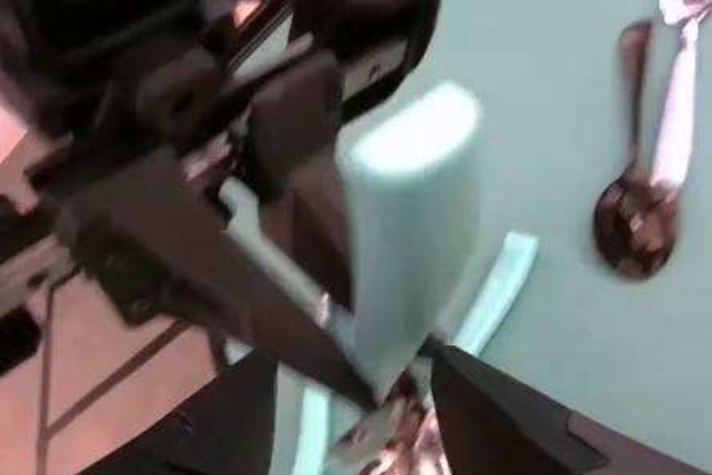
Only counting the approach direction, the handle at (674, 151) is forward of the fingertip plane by 17.7 cm.
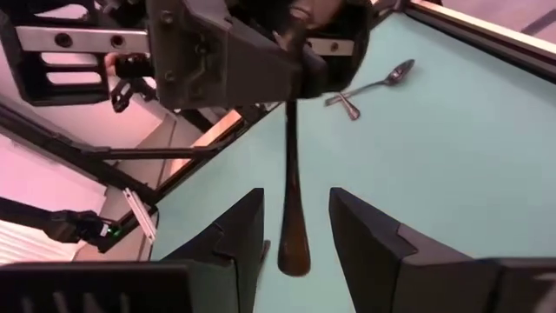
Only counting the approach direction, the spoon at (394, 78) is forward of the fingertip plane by 36.4 cm.
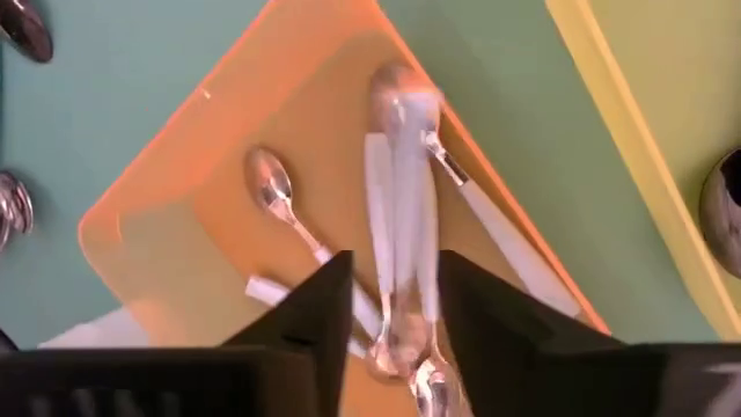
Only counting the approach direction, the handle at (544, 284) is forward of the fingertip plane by 6.4 cm.
